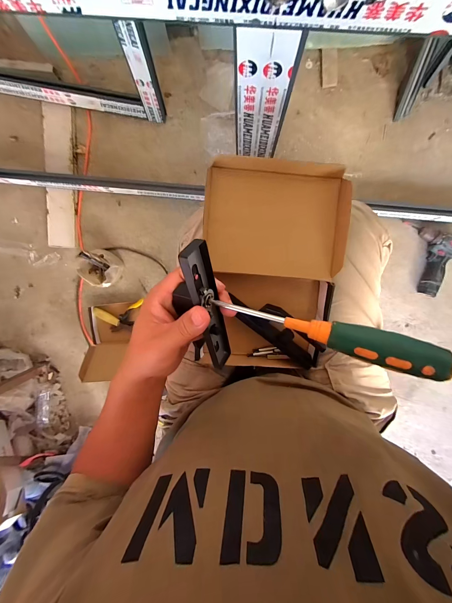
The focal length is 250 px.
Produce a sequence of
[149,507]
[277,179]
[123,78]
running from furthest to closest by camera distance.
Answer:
[123,78] → [277,179] → [149,507]

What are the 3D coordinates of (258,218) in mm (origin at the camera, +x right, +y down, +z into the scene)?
(47, -120, 370)

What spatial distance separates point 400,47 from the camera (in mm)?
794

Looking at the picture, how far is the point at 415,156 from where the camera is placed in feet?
2.77

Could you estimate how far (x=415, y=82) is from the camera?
2.471ft

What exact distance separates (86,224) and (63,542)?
903mm

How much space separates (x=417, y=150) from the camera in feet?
2.76

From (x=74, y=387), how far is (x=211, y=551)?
1.03 metres

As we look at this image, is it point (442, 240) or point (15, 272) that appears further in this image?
point (15, 272)

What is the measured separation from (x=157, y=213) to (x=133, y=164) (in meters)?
0.19

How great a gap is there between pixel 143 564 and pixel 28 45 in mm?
1493

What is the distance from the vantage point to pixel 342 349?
208 millimetres

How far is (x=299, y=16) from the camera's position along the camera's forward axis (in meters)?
0.24

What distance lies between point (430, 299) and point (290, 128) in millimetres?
753

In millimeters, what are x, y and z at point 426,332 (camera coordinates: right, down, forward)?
(712, 111, 901)

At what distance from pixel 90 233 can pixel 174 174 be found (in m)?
0.37

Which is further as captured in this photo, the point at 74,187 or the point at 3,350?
the point at 3,350

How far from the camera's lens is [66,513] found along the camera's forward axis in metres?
0.30

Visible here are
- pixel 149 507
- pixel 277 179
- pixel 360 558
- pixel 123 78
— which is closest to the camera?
pixel 360 558

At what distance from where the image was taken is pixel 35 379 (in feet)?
3.15

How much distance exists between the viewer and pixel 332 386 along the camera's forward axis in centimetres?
41.1

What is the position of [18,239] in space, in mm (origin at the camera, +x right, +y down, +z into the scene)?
(-753, -223, 921)

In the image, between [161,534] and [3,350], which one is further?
[3,350]
